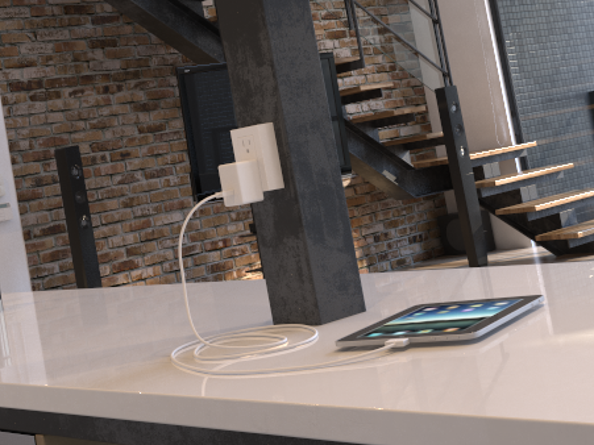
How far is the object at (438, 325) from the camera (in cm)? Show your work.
Opposite edges: (337, 345), (541, 296)
Actual size ≈ 26.2 cm
Size in the image = sqrt((541 - 337)^2 + (345 - 296)^2) = 210 px
Focal length ≈ 1170 px
Depth = focal length * actual size / size in the image = 1170 * 26.2 / 210 = 146.0 cm
